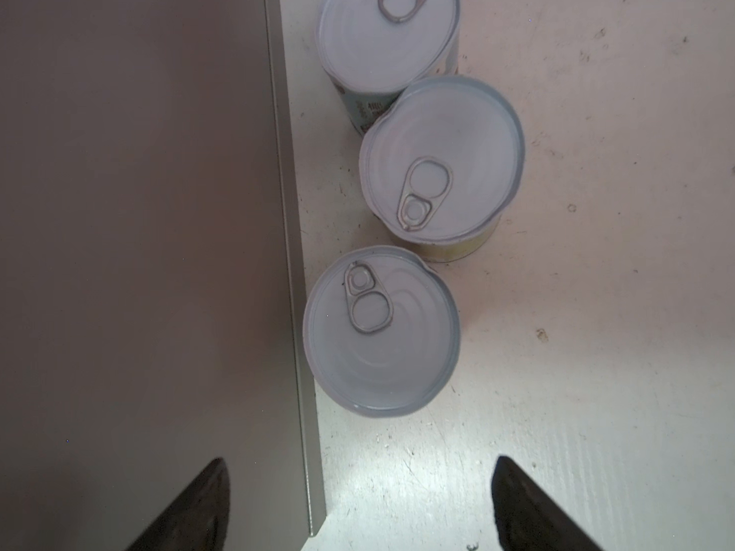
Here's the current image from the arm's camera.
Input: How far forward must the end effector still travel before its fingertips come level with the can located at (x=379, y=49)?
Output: 13.8cm more.
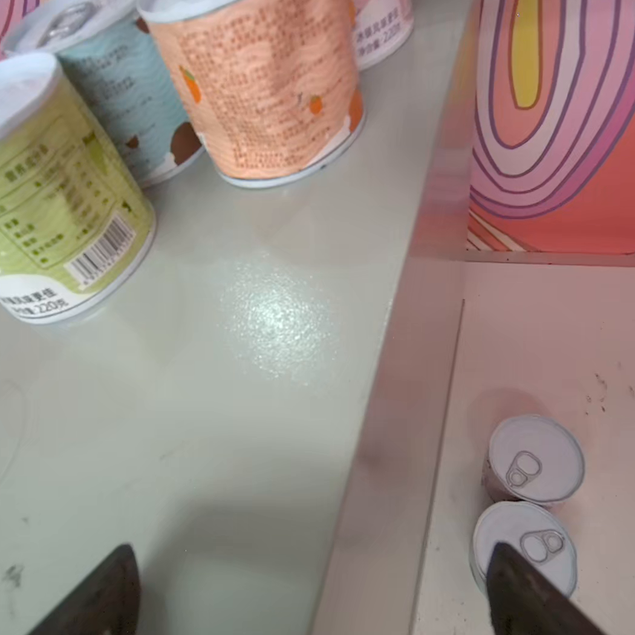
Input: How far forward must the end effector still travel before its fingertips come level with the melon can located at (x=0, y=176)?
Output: 7.1cm more.
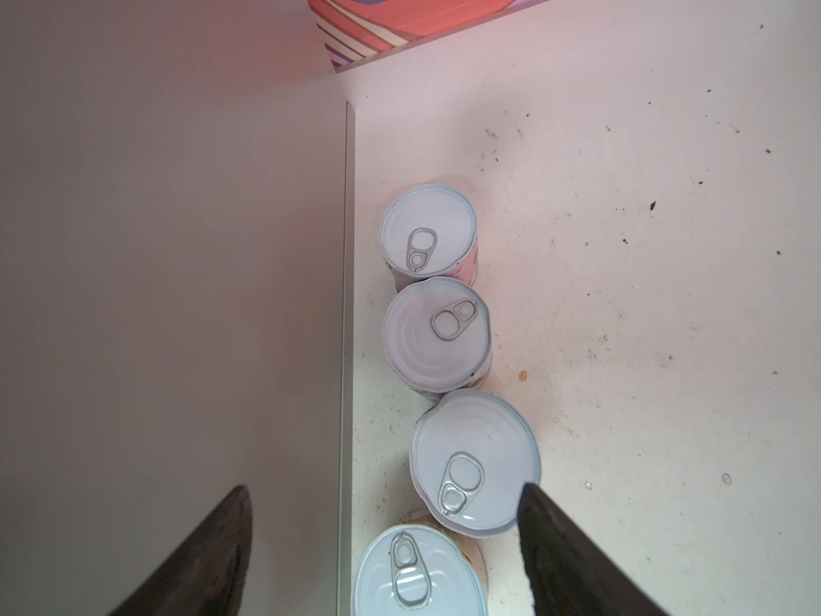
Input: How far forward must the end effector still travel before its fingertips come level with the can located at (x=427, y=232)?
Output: 19.5cm more.
